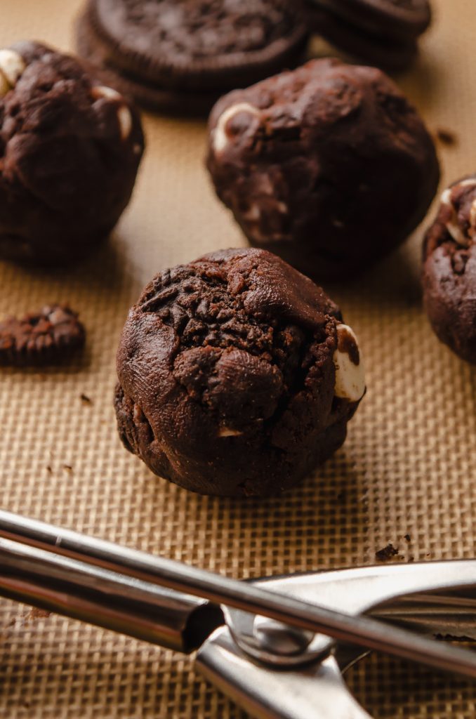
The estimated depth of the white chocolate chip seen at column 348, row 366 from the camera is 20.3 centimetres.
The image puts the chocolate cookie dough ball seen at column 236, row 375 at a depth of 19.0 centimetres.
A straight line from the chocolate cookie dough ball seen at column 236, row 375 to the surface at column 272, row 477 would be 2.0 centimetres long.
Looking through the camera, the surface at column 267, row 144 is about 23.1 centimetres away.
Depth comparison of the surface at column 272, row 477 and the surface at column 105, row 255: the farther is the surface at column 105, row 255.
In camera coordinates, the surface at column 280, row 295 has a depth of 19.7 centimetres.
